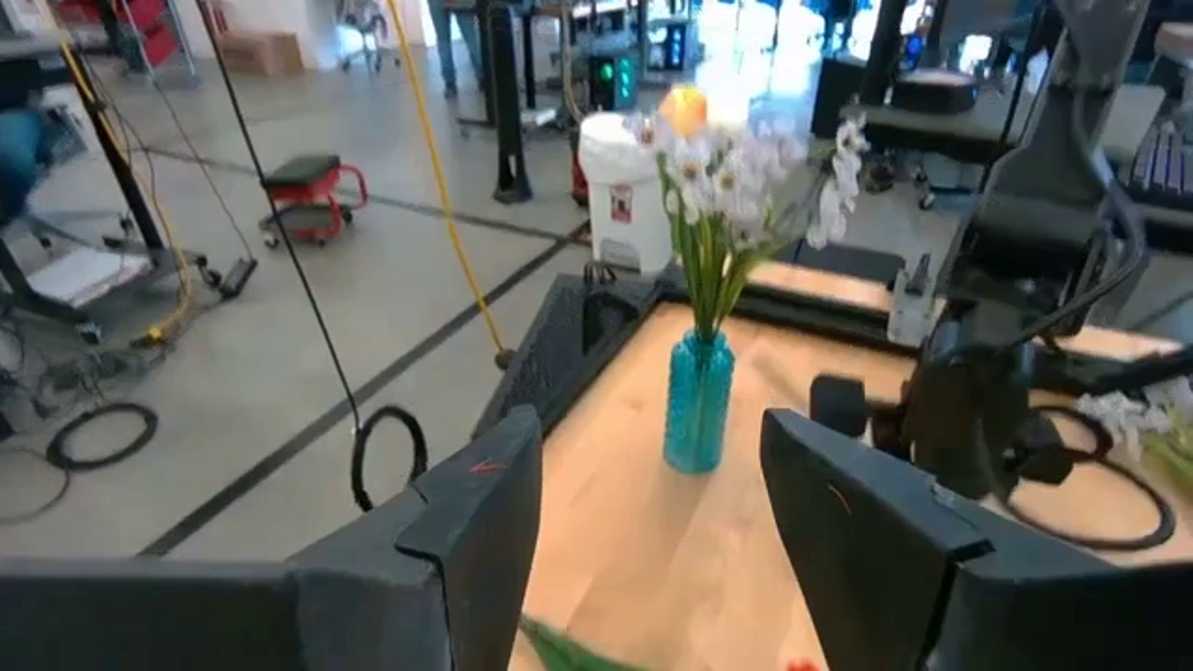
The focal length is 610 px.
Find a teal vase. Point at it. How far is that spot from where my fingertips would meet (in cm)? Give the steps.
Where the fingertips would meet: at (657, 447), depth ≈ 11.0 cm
Teal vase: at (701, 360), depth ≈ 50.8 cm
Forward = object depth - fingertip depth = 50.8 - 11.0 = 39.8 cm
Right of the fingertips ≈ 7.4 cm
Down from the fingertips ≈ -0.3 cm
Distance = √(forward² + right² + down²) = √(39.8² + 7.4² + (-0.3)²) = 40.5 cm
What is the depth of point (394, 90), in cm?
565.7
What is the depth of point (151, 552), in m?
1.554
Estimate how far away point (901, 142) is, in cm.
113.1
